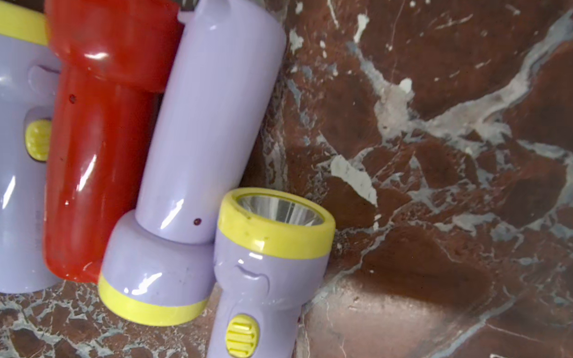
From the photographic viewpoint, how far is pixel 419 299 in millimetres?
134

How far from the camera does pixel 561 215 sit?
0.11 meters

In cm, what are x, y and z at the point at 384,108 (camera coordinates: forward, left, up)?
(13.2, -4.2, 2.8)

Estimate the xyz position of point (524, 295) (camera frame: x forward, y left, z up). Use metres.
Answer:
(0.120, -0.105, -0.047)

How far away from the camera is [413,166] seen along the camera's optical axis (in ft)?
0.43

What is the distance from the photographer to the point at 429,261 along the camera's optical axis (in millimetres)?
132

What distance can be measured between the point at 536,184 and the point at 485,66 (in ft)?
0.16

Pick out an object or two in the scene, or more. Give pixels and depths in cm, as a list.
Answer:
- end lilac flashlight (263, 316): 11.5 cm

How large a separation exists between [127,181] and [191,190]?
3.8 centimetres

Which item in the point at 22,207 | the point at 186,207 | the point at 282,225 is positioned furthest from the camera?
the point at 22,207

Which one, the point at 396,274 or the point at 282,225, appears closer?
the point at 282,225

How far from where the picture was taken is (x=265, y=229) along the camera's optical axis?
0.347 feet

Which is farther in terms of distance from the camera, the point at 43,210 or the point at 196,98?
the point at 43,210

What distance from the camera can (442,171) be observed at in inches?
5.00

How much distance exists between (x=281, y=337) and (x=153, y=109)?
0.10m

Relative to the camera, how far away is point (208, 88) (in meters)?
0.12

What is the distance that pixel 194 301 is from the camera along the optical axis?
134mm

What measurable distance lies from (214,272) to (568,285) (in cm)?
14.8
